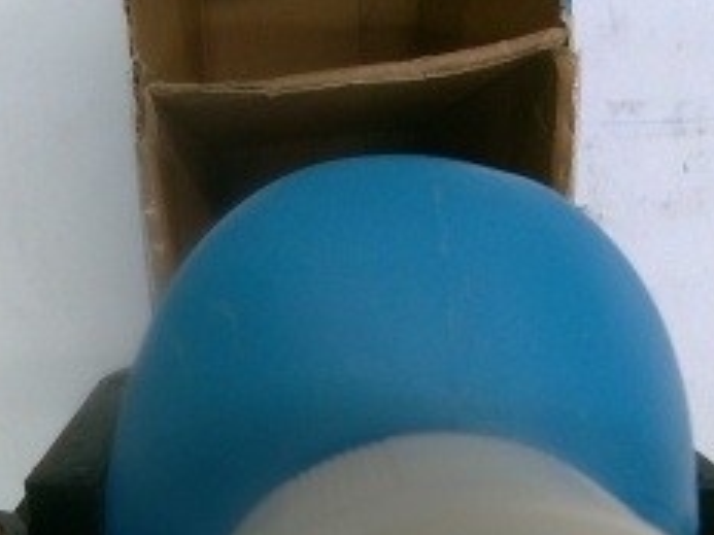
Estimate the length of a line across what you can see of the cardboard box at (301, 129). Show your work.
True size ≈ 9.8 cm
Endpoints: (141, 141), (570, 109)
Size in pixels = √((570 − 141)² + (141 − 109)²) = 430 px
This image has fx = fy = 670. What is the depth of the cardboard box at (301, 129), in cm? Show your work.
Depth = focal length × true size ÷ size in pixels = 670 × 9.8 ÷ 430 = 15.3 cm
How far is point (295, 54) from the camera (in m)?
0.301
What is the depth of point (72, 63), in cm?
31.4
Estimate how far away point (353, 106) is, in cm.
19.3
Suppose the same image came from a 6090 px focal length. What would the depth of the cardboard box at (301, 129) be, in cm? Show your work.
Depth = focal length × true size ÷ size in pixels = 6090 × 9.8 ÷ 430 = 138.8 cm
